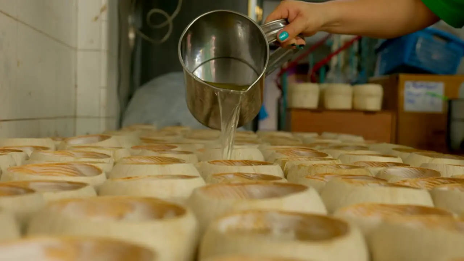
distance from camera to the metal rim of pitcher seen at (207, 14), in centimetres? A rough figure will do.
roughly 94 cm
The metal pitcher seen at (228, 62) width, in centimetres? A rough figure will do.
roughly 13 cm
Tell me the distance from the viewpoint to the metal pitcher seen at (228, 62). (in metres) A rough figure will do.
roughly 0.98 m
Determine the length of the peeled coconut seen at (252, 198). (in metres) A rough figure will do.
roughly 0.11 m
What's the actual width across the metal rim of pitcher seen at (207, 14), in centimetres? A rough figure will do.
roughly 11 cm
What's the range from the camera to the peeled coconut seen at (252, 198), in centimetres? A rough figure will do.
roughly 63 cm
